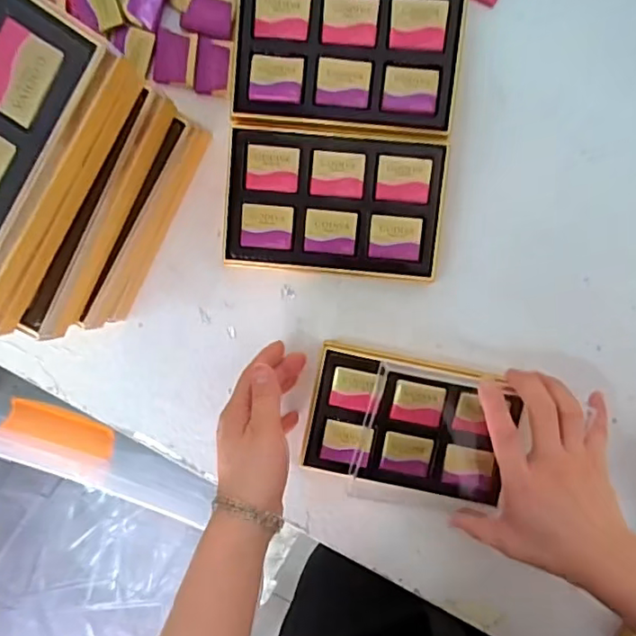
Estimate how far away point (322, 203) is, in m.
0.438
